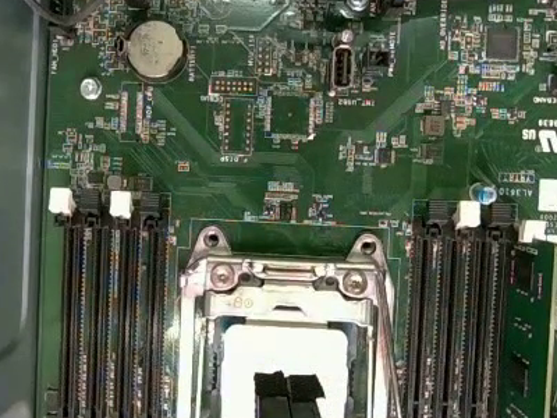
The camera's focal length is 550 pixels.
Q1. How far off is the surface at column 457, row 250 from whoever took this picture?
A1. roughly 19.7 cm

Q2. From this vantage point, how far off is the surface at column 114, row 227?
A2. roughly 19.2 cm

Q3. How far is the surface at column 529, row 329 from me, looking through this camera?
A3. roughly 18.0 cm

